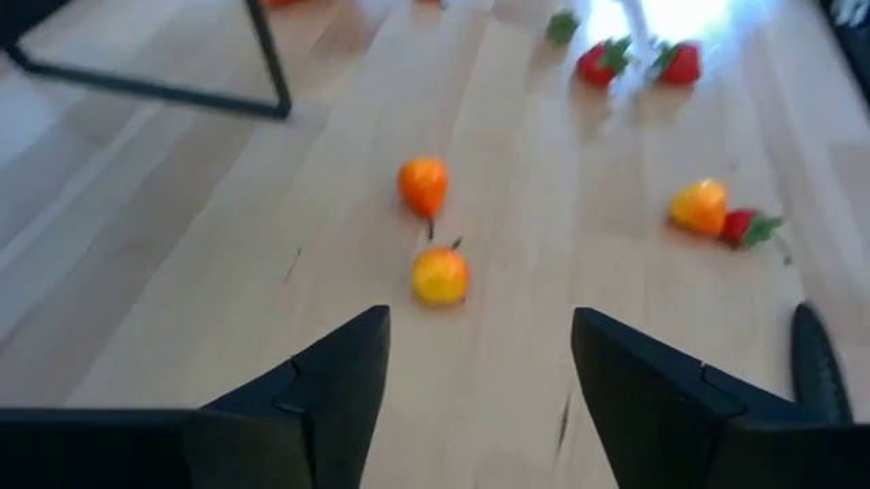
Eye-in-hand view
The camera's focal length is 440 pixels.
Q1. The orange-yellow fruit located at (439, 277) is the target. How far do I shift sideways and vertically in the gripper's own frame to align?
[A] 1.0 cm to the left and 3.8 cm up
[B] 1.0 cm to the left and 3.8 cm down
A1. B

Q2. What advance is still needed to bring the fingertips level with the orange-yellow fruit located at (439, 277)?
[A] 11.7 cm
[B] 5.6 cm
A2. A

